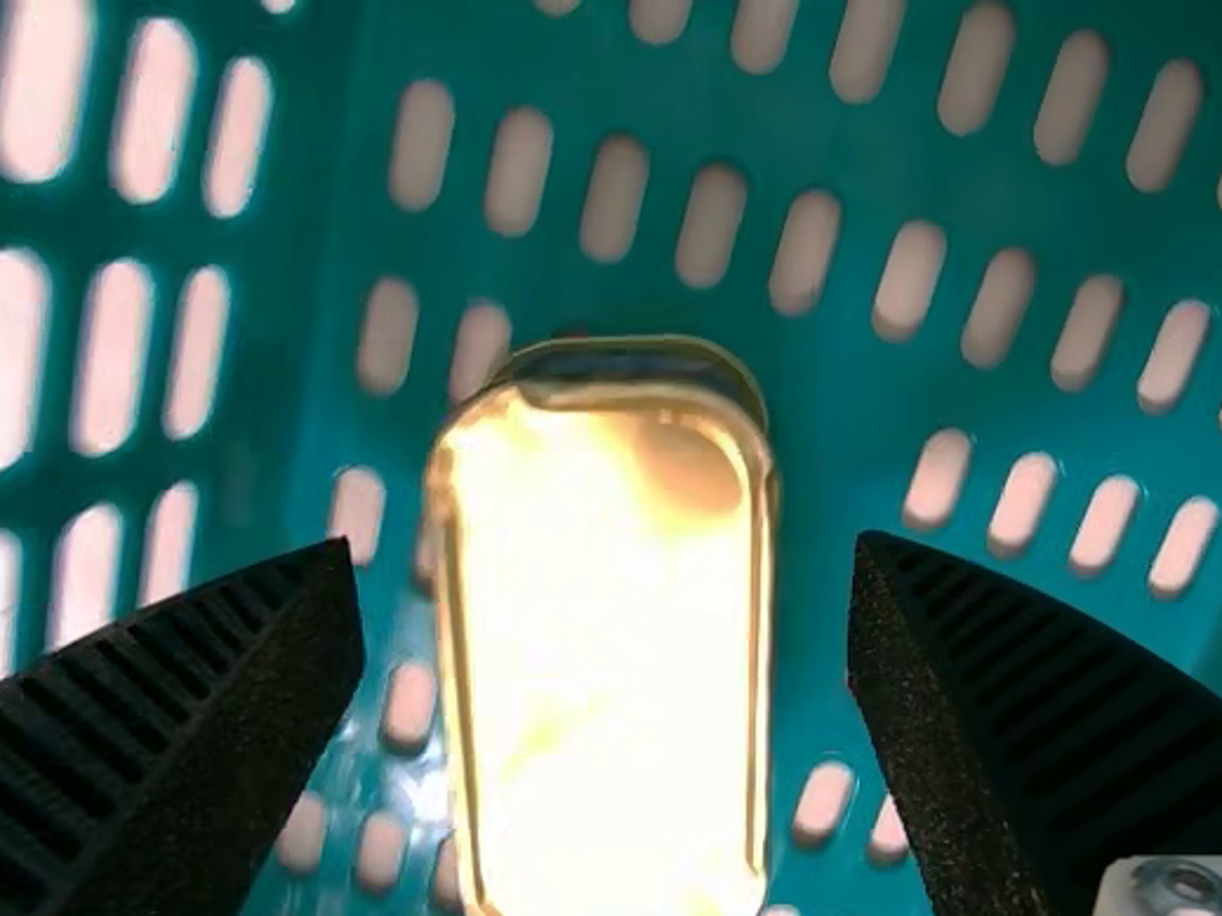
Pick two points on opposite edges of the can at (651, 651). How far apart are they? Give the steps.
True size ≈ 5.0 cm
Edge pixels: (439, 651), (771, 651)
Apparent size = 771 − 439 = 332 px
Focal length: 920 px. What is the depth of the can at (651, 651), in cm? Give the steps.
Distance from the camera = focal length × true size ÷ apparent size = 920 × 5.0 ÷ 332 = 13.9 cm
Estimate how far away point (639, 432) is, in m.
0.128
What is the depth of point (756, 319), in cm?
17.0
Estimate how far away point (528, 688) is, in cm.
14.1
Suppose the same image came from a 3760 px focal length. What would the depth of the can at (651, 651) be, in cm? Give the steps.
Distance from the camera = focal length × true size ÷ apparent size = 3760 × 5.0 ÷ 332 = 56.6 cm
